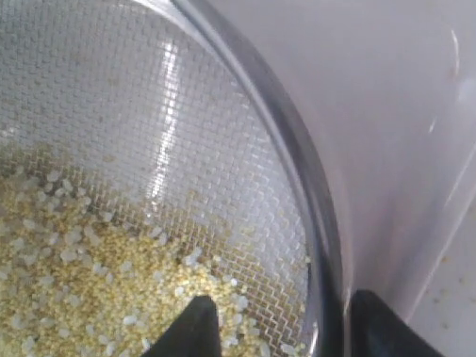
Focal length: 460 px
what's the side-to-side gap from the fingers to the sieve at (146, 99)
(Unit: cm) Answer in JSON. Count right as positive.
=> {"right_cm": -4.2}
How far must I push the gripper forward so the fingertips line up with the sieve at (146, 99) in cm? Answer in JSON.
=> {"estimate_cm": 5.1}
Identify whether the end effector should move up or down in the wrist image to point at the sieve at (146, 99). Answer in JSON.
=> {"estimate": "up"}
